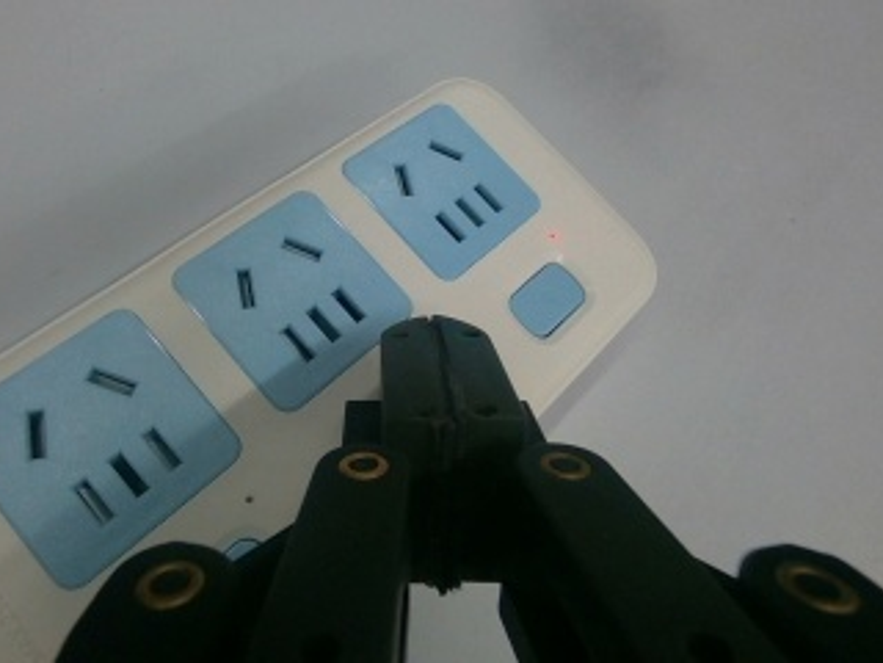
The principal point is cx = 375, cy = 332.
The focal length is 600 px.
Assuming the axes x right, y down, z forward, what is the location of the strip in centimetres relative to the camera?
(-2.7, -1.1, 11.2)
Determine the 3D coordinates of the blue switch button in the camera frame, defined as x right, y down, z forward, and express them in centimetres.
(3.6, -0.7, 12.7)
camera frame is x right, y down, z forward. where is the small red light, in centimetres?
(3.9, -2.1, 13.3)
